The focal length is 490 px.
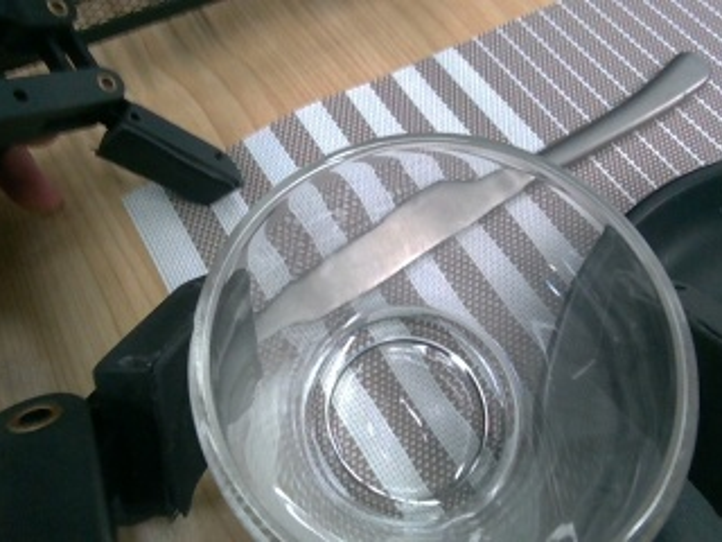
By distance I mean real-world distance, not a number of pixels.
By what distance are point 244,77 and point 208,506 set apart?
0.527 ft

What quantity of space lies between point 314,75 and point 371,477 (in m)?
0.157

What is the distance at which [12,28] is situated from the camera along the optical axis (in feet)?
0.430

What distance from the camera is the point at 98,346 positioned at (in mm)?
158

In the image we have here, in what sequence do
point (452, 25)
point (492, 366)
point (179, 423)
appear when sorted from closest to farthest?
point (179, 423), point (492, 366), point (452, 25)

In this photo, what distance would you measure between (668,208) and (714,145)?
0.069 metres

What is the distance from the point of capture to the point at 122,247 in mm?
173

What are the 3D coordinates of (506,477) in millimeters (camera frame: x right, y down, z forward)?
(38, 53, 124)

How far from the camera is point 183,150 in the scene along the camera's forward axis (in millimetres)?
157

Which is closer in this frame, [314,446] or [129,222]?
[314,446]

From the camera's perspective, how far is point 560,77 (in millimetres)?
207

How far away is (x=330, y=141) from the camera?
0.627ft

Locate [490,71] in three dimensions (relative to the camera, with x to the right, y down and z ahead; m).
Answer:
(0.056, -0.086, 0.208)

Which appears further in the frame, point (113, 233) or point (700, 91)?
point (700, 91)

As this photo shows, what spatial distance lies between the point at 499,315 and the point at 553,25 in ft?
0.509

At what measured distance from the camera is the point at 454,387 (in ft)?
0.476

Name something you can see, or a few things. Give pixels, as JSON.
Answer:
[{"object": "clear drinking glass", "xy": [443, 339]}]

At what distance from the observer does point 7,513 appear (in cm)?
5.0
